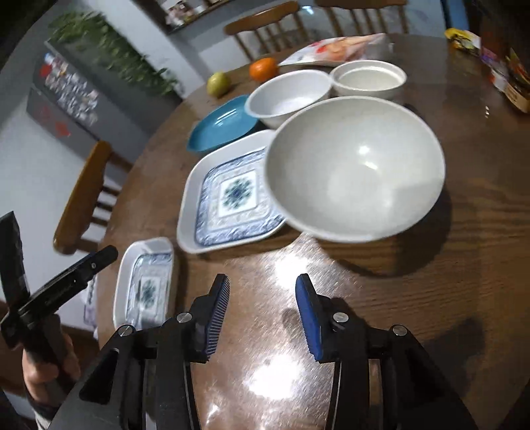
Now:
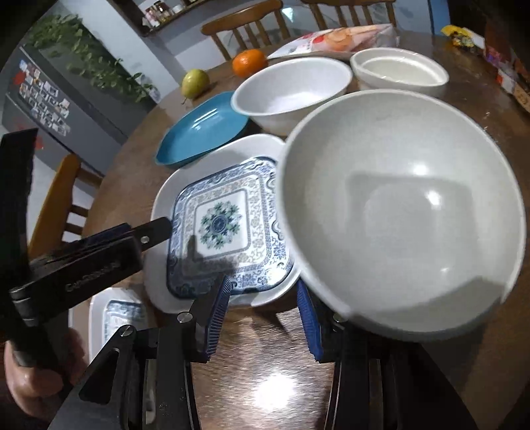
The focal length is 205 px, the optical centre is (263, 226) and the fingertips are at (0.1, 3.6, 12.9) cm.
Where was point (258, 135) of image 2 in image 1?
[265, 132]
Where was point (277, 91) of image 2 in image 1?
[280, 97]
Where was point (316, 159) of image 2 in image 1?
[294, 148]
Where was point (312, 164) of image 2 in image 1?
[290, 152]
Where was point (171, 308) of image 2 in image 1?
[196, 251]
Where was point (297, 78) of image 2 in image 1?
[295, 86]
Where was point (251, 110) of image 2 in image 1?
[260, 112]
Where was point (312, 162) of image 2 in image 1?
[291, 150]
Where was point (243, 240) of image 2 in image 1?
[254, 203]
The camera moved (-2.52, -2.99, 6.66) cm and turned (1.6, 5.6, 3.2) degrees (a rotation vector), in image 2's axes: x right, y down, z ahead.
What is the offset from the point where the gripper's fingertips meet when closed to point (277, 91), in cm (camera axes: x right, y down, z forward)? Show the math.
In image 1: (280, 97)
Lens distortion: noticeable, but triangulation still works here
With the camera's turn undone = (280, 97) rotated by (-1.6, -5.6, -3.2) degrees = (253, 105)
Disparity in x = 253 - 277 = -24 px
Pixels from centre = 253 - 263 = -10 px
Depth = (focal length * move right - pixels from centre * move ahead) / disparity = (205 * (-2.52) - (-10) * 6.66) / (-24) = (-516.6 - (-66.6)) / (-24) = -450 / (-24) = 18.8 cm
Right of the camera: about 1.6 cm
Down from the camera: about -14.8 cm
From the fingertips = (right, down, depth) - fingertips = (1.6, -14.8, 18.8) - (0.1, 3.6, 12.9) = (1.5, -18.4, 5.9) cm
Between the fingers? no
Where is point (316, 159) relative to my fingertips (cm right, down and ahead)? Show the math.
In image 1: (294, 148)
Lens distortion: small
With the camera's turn undone = (294, 148) rotated by (-1.6, -5.6, -3.2) degrees = (269, 154)
Disparity in x = 269 - 316 = -47 px
Pixels from centre = 269 - 263 = 6 px
Depth = (focal length * move right - pixels from centre * move ahead) / disparity = (205 * (-2.52) - 6 * 6.66) / (-47) = (-516.6 - 39.96) / (-47) = -556.56 / (-47) = 11.8 cm
Right of the camera: about 3.3 cm
Down from the camera: about -4.2 cm
From the fingertips = (right, down, depth) - fingertips = (3.3, -4.2, 11.8) - (0.1, 3.6, 12.9) = (3.2, -7.8, -1.1) cm
Between the fingers? no
